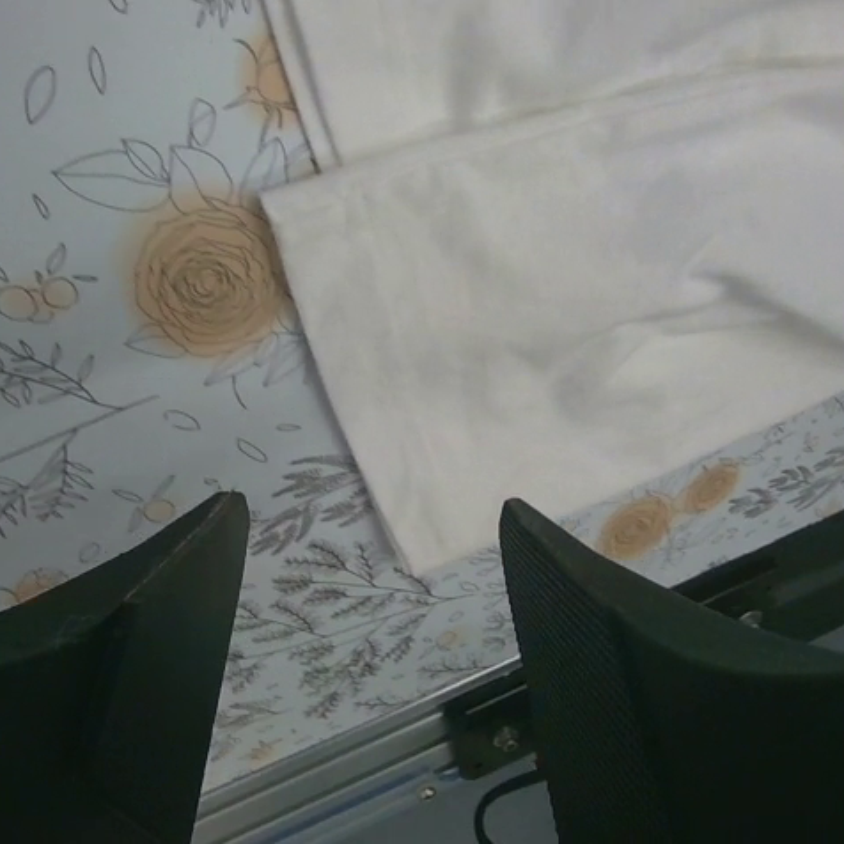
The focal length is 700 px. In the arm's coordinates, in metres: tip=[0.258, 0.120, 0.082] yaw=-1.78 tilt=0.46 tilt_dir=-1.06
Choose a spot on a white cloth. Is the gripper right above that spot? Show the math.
White cloth: at (555, 304)
Going straight down, the gripper lands at: (286, 360)
Offset right in the picture ≈ 0.081 m
Offset up in the picture ≈ 0.012 m
Picture right, in the arm's axes = (cos(yaw), sin(yaw)) = (cos(-1.78), sin(-1.78)) = (-0.208, -0.978)
Picture up, in the arm's axes = (-sin(yaw), cos(yaw)) = (0.978, -0.208)
Move = offset right * picture right + offset up * picture up = 0.081 * (-0.208, -0.978) + 0.012 * (0.978, -0.208) = (-0.005, -0.082) m
Goal = tip + move = (0.258, 0.120) + (-0.005, -0.082) = (0.253, 0.038) m
Distance to move = sqrt((-0.005)^2 + (-0.082)^2) = 0.082 m
Lined up (within 0.02 m)? 0.082 >= 0.02, so no
